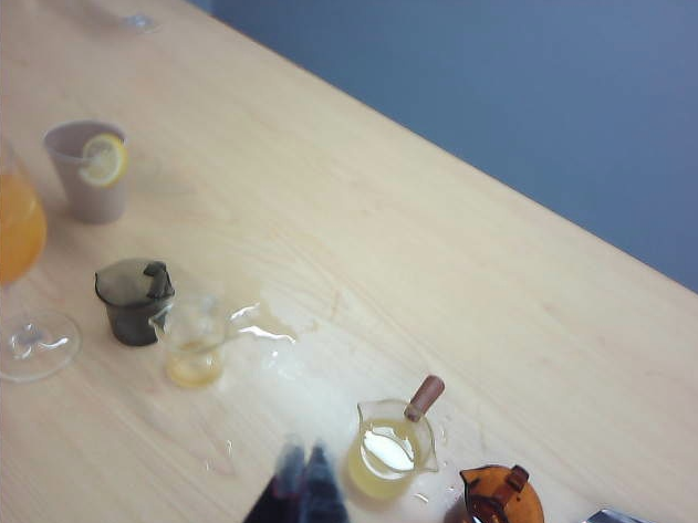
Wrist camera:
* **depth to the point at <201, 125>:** 73.6 cm
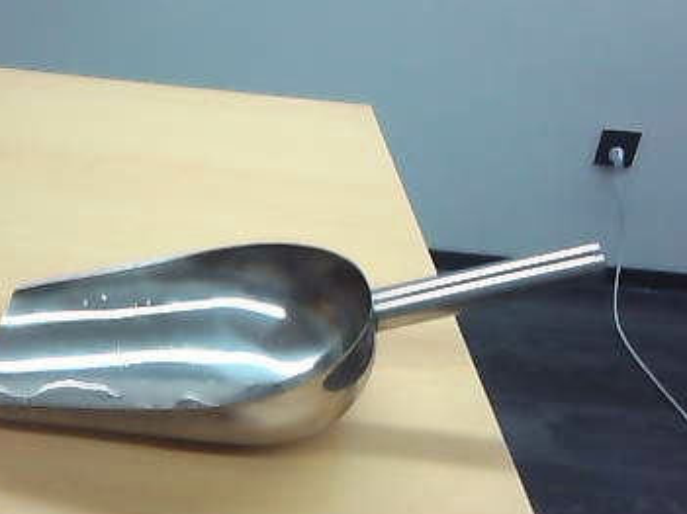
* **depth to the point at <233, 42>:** 175.9 cm
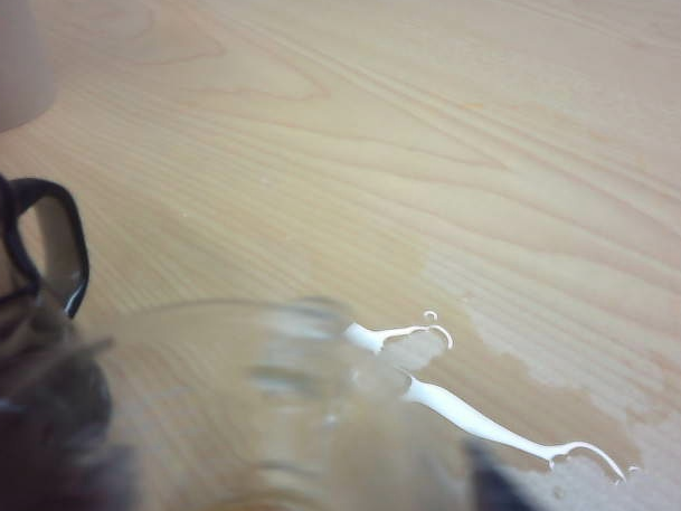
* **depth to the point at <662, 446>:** 11.6 cm
